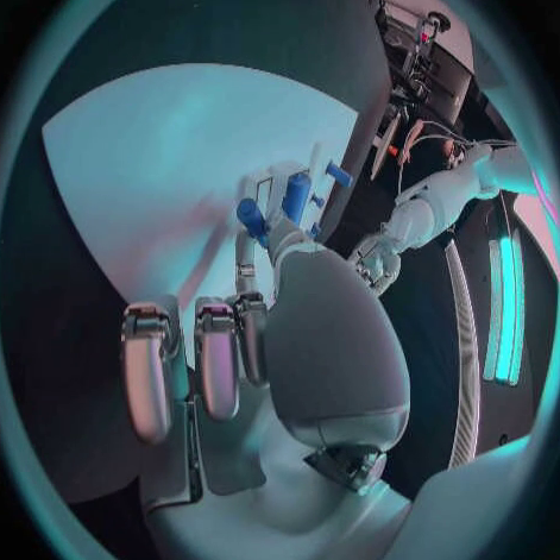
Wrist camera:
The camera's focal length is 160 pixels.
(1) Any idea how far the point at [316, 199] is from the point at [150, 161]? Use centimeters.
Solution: 22.2 cm
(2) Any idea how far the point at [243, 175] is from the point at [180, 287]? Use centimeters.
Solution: 8.9 cm
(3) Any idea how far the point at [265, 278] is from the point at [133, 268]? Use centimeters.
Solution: 21.4 cm
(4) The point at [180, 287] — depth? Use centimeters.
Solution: 11.7 cm
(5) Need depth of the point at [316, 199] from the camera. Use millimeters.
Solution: 233 mm
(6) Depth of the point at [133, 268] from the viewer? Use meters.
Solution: 0.074 m
